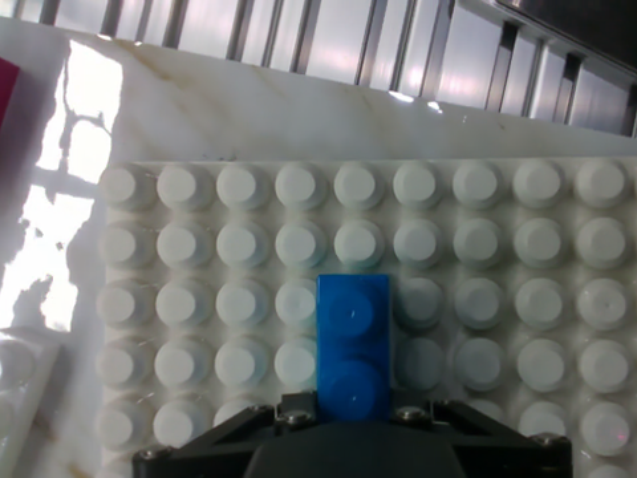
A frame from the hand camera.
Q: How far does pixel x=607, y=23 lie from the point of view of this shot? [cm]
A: 33.2 cm
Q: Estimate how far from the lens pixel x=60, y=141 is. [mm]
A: 380 mm
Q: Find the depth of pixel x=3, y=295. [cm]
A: 37.9 cm
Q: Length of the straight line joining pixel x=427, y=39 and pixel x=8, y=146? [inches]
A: 10.4 in
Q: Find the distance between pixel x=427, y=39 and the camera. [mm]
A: 360 mm
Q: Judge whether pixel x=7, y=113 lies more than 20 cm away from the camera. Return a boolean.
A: true
